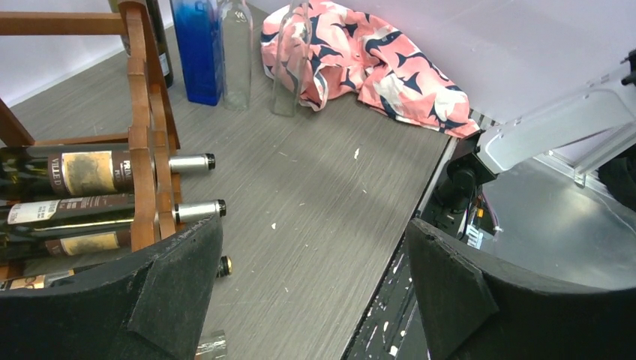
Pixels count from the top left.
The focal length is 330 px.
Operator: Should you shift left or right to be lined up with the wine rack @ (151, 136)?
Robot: From what I can see, left.
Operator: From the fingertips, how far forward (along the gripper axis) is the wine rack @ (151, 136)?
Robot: 5.5 in or so.
